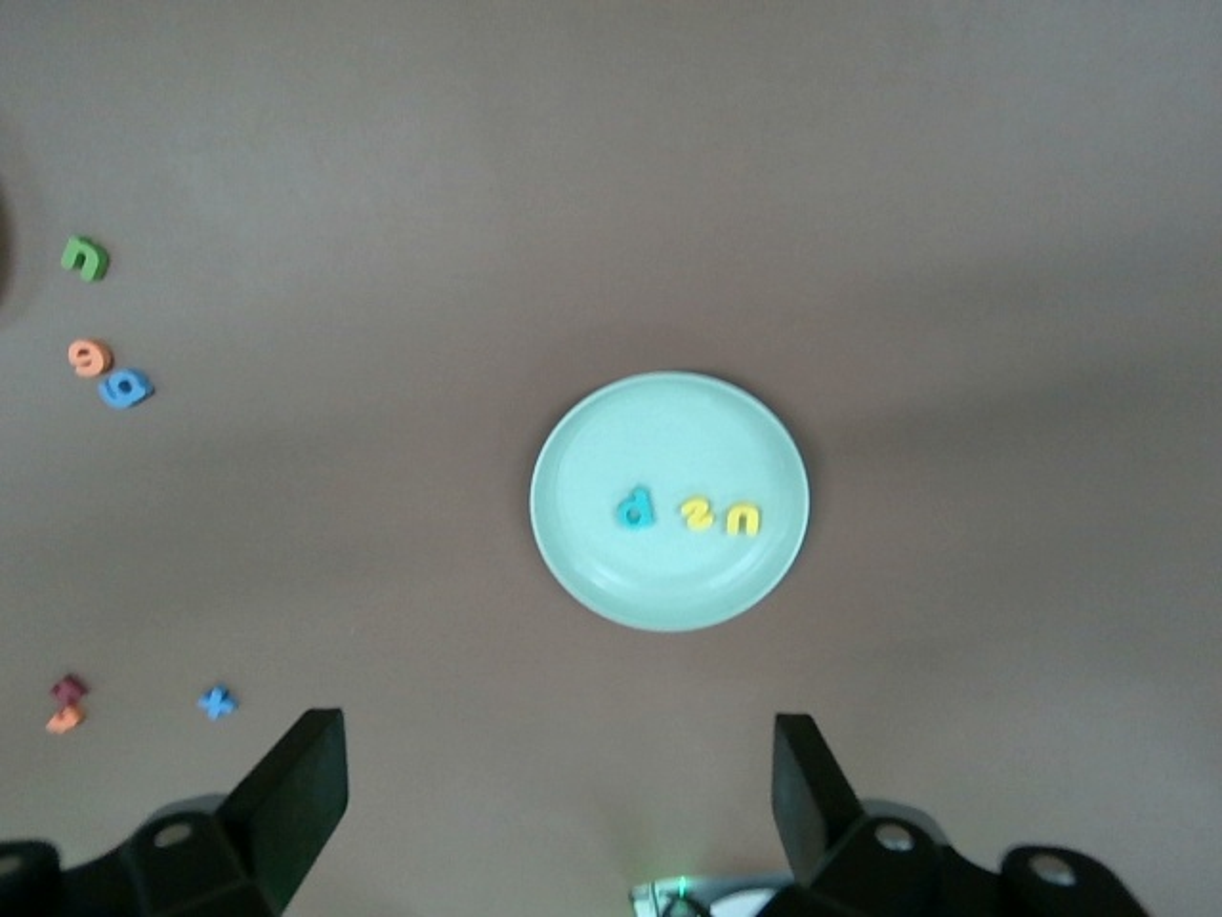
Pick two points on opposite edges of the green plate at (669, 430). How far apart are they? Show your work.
True span ≈ 19.9 cm
Edges: (529, 501), (810, 501)
Span in pixels = 810 − 529 = 281 px
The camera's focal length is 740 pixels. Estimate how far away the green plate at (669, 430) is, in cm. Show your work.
Depth = focal length × true span / span in pixels = 740 × 19.9 / 281 = 52.4 cm
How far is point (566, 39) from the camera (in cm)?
45.2
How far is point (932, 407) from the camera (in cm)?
51.6
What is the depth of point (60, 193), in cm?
50.4
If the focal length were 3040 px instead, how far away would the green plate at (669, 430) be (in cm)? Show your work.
Depth = focal length × true span / span in pixels = 3040 × 19.9 / 281 = 215.3 cm
